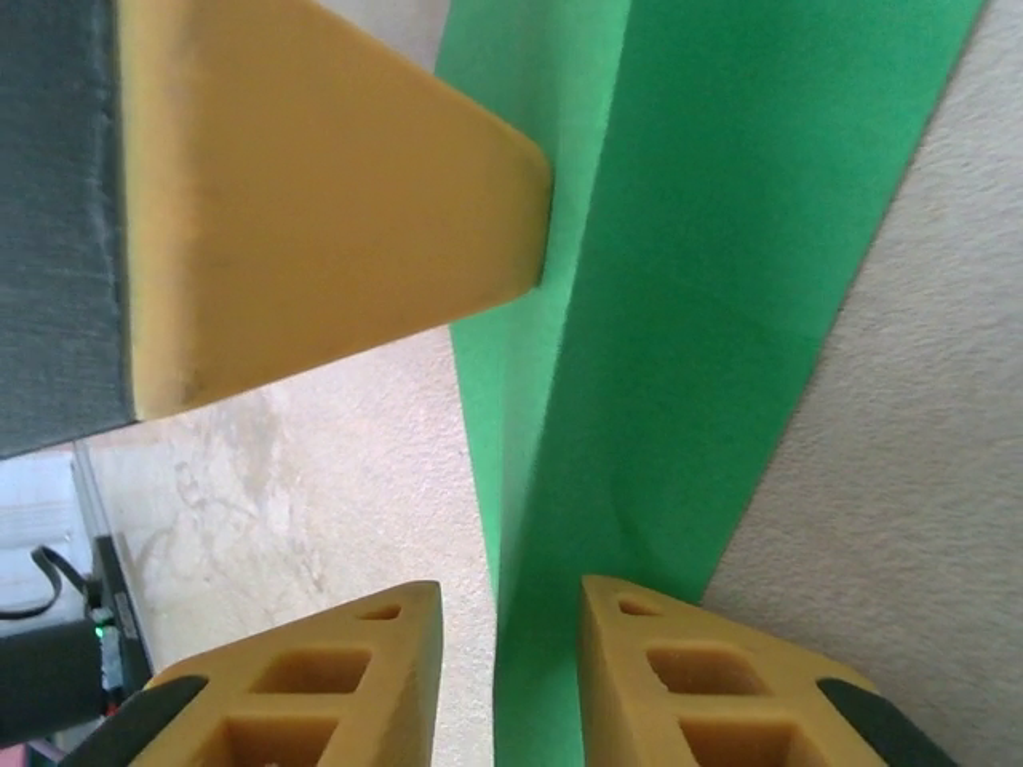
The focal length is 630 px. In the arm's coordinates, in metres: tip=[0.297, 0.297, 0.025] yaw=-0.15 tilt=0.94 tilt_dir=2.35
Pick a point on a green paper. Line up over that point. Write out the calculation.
Green paper: pixel (729, 143)
Spot straight below the gripper: (531, 601)
Error right in the image ~ 0.032 m
Error up in the image ~ 0.062 m
Image right, in the arm's axes = (cos(yaw), sin(yaw)) = (cos(-0.15), sin(-0.15)) = (0.989, -0.149)
Image up, in the arm's axes = (-sin(yaw), cos(yaw)) = (0.149, 0.989)
Move = error right * image right + error up * image up = 0.032 * (0.989, -0.149) + 0.062 * (0.149, 0.989) = (0.041, 0.057) m
Goal = tip + move = (0.297, 0.297) + (0.041, 0.057) = (0.338, 0.354) m
Distance to move = sqrt(0.041**2 + 0.057**2) = 0.070 m
Already lined up (within 0.02 m)? 0.070 >= 0.02, so no
